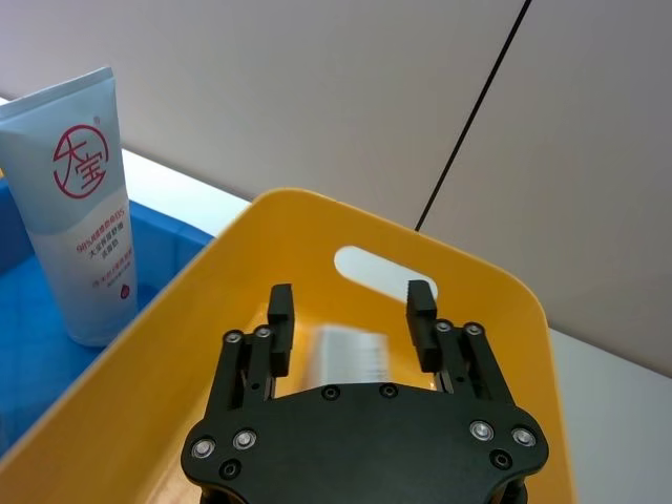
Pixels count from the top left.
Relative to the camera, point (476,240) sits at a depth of 43.1 cm.
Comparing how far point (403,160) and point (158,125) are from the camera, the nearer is point (403,160).
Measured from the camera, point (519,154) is 36.9 cm away.
